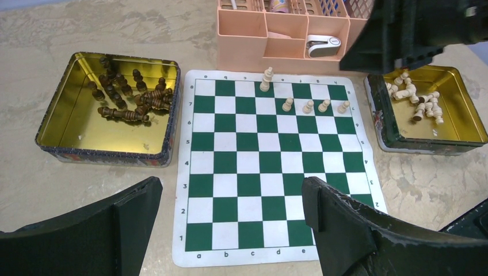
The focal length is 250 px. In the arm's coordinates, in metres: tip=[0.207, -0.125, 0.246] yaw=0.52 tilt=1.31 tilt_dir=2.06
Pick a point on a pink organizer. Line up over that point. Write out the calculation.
Pink organizer: at (250, 51)
Where the gripper would land: (224, 231)
Gap right in the image ≈ 0.030 m
Gap up in the image ≈ 0.293 m
Image right, in the arm's axes = (cos(yaw), sin(yaw)) = (cos(0.52), sin(0.52)) = (0.868, 0.497)
Image up, in the arm's axes = (-sin(yaw), cos(yaw)) = (-0.497, 0.868)
Move = gap right * image right + gap up * image up = 0.030 * (0.868, 0.497) + 0.293 * (-0.497, 0.868) = (-0.120, 0.269) m
New position = tip + move = (0.207, -0.125) + (-0.120, 0.269) = (0.087, 0.144) m
Length of the move = sqrt((-0.120)^2 + 0.269^2) = 0.295 m
Lined up before moving (within 0.02 m)? 0.295 >= 0.02, so no
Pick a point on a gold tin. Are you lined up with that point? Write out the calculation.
Gold tin: at (87, 138)
Where the gripper would land: (224, 231)
Gap right in the image ≈ -0.223 m
Gap up in the image ≈ 0.134 m
Image right, in the arm's axes = (cos(yaw), sin(yaw)) = (cos(0.52), sin(0.52)) = (0.868, 0.497)
Image up, in the arm's axes = (-sin(yaw), cos(yaw)) = (-0.497, 0.868)
Move = gap right * image right + gap up * image up = -0.223 * (0.868, 0.497) + 0.134 * (-0.497, 0.868) = (-0.260, 0.005) m
New position = tip + move = (0.207, -0.125) + (-0.260, 0.005) = (-0.053, -0.120) m
Length of the move = sqrt((-0.260)^2 + 0.005^2) = 0.260 m
Lined up (within 0.02 m)? 0.260 >= 0.02, so no
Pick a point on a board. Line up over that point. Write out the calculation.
Board: at (255, 146)
Where the gripper would land: (224, 231)
Gap right in the image ≈ 0.046 m
Gap up in the image ≈ 0.134 m
Image right, in the arm's axes = (cos(yaw), sin(yaw)) = (cos(0.52), sin(0.52)) = (0.868, 0.497)
Image up, in the arm's axes = (-sin(yaw), cos(yaw)) = (-0.497, 0.868)
Move = gap right * image right + gap up * image up = 0.046 * (0.868, 0.497) + 0.134 * (-0.497, 0.868) = (-0.027, 0.139) m
New position = tip + move = (0.207, -0.125) + (-0.027, 0.139) = (0.180, 0.014) m
Length of the move = sqrt((-0.027)^2 + 0.139^2) = 0.142 m
Lined up before moving (within 0.02 m)? 0.142 >= 0.02, so no
